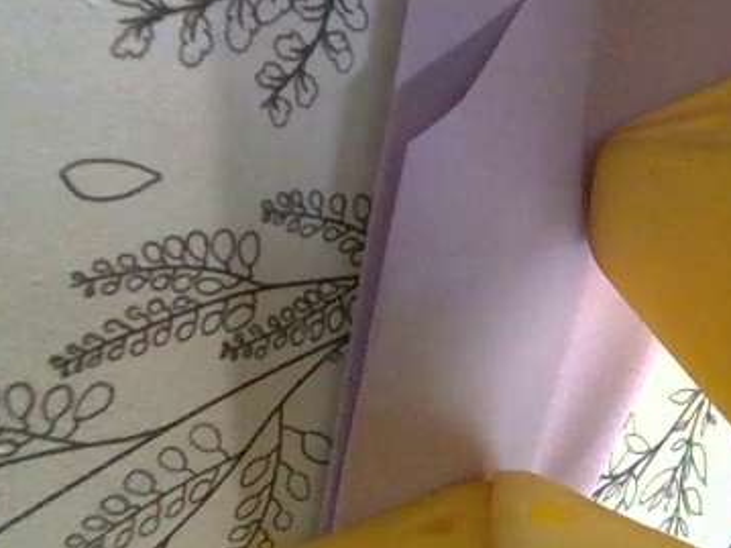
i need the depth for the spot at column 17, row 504 It's 2.7 in away.
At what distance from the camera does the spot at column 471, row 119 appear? Approximately 3.1 in.
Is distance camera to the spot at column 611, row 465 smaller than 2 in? No
